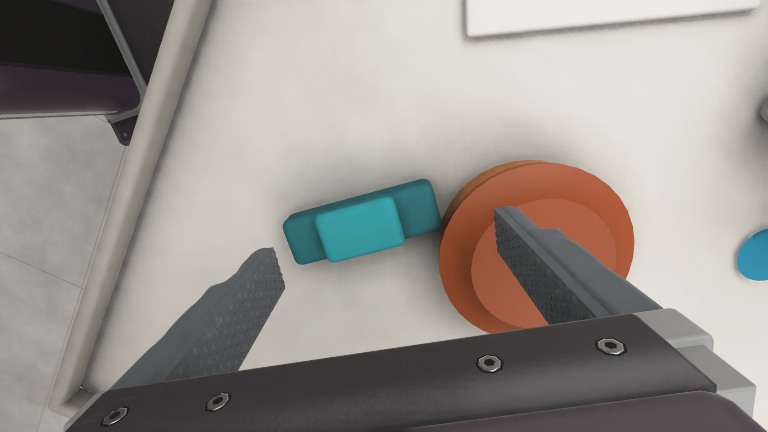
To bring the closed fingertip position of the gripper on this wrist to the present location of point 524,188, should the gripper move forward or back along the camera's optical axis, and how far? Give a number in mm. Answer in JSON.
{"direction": "forward", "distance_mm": 40}

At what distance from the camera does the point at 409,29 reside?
238 mm

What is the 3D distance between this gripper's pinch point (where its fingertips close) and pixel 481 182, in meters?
0.09

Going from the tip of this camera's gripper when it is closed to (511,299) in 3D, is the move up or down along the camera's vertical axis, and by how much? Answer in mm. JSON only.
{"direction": "down", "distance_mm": 38}

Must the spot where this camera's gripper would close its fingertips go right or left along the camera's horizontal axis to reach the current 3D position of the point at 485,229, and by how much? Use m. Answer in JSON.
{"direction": "right", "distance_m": 0.062}

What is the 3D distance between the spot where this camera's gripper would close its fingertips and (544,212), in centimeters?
10.5

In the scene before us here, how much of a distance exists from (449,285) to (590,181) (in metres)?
0.11

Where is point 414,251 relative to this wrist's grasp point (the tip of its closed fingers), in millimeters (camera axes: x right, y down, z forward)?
(23, 11, 100)

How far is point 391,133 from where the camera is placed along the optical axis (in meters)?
0.26

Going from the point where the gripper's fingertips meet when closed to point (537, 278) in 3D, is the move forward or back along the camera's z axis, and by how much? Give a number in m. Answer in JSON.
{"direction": "back", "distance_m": 0.057}

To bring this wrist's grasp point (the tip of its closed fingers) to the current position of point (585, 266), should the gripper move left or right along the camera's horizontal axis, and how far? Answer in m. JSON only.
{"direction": "right", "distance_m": 0.060}

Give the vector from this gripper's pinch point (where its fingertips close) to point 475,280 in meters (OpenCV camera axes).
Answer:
(0.058, 0.025, 0.050)

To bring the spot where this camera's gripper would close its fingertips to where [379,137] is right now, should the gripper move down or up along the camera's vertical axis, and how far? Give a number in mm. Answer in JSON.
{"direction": "up", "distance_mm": 73}

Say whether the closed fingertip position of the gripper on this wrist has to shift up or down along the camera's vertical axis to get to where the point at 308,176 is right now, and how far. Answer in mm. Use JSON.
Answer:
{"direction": "up", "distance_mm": 46}

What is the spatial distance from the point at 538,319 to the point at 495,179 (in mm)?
99

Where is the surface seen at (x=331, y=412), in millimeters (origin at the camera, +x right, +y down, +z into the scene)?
(-9, 33, 61)

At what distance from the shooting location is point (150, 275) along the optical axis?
0.977ft

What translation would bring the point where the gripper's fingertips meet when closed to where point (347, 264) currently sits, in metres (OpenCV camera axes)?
(-0.030, 0.021, 0.105)

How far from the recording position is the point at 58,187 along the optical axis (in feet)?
3.84

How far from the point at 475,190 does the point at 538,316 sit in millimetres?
95
